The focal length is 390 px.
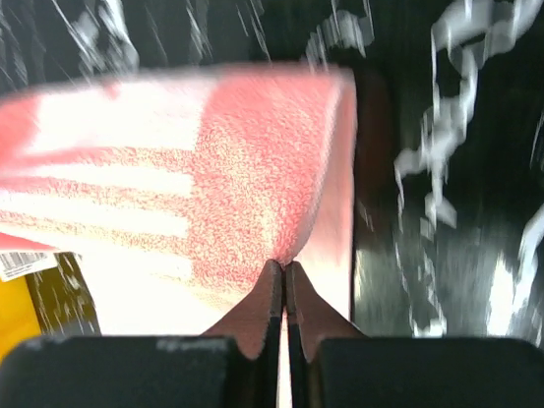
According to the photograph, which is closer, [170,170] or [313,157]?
[313,157]

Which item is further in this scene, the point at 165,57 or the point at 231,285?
the point at 165,57

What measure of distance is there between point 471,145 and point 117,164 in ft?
0.564

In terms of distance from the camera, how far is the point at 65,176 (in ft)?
0.706

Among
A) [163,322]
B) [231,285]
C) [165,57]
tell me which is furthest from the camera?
[163,322]

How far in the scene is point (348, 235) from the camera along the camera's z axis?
189 millimetres

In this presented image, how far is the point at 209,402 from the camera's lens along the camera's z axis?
1.22 inches

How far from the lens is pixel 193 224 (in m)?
0.182

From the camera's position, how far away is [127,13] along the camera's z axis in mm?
228

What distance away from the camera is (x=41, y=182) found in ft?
0.709

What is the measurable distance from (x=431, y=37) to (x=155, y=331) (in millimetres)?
286

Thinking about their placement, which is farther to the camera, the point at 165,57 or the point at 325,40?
the point at 165,57

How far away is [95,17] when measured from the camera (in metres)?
0.242

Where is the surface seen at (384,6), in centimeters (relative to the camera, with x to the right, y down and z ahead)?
(4.4, -7.8, 15.1)

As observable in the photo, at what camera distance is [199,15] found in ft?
0.657

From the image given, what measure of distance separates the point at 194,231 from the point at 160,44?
11.2 centimetres

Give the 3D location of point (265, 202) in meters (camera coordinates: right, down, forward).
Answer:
(-0.003, -0.001, 0.166)

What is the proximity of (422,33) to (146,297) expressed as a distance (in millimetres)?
267

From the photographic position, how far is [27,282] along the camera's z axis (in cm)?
42.9

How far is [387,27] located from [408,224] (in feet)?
0.274

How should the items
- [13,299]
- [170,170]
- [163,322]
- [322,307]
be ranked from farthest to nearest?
[13,299], [163,322], [170,170], [322,307]

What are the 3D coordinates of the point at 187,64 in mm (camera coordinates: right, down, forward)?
(-46, -76, 214)

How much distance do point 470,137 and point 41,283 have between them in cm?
42.9
